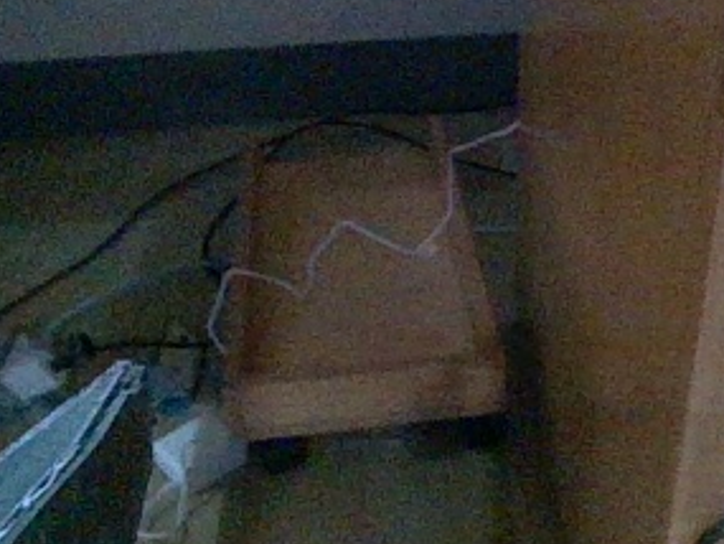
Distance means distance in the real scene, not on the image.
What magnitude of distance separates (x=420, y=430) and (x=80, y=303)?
1.681ft

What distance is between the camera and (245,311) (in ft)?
3.955

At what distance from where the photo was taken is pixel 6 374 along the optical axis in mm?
1251

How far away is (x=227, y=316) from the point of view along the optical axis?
1.214 metres

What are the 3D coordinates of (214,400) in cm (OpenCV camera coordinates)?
(-16.6, 14.5, 121.1)

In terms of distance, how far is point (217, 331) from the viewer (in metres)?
1.298

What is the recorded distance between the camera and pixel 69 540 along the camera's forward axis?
89 millimetres

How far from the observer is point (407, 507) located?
40.19 inches

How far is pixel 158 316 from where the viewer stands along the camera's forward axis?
4.397 feet

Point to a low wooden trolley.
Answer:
(359, 301)

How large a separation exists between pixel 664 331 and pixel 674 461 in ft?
0.213

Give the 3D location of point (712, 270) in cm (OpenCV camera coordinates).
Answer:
(14.6, 0.0, 41.1)

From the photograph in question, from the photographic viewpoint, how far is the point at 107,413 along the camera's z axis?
0.095 meters
